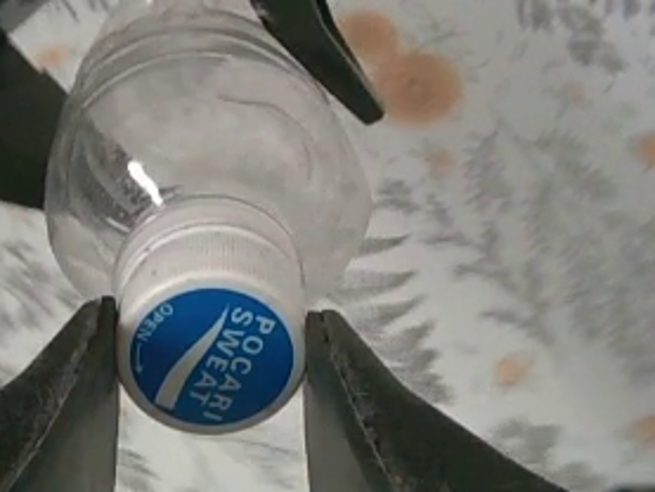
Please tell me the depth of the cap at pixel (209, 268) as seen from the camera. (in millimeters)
Around 142 mm
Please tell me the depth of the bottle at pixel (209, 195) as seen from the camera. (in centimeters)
Around 16.4 cm
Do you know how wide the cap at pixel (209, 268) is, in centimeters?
Around 2.8 cm
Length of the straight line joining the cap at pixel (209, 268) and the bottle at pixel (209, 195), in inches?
Around 1.0 in
